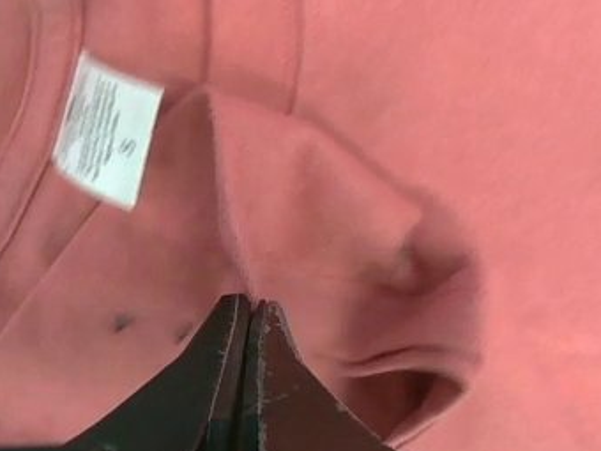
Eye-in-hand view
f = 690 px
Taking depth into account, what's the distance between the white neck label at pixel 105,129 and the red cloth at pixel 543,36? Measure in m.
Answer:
0.112 m
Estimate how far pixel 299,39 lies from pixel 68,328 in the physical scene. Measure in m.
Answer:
0.089 m
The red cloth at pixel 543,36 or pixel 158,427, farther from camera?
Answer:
The red cloth at pixel 543,36
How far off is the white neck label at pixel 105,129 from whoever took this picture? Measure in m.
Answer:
0.142 m
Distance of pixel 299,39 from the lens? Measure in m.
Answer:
0.165 m
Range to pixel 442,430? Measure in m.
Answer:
0.202 m
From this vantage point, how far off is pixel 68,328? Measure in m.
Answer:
0.166 m
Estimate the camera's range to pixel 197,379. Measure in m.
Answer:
0.098 m
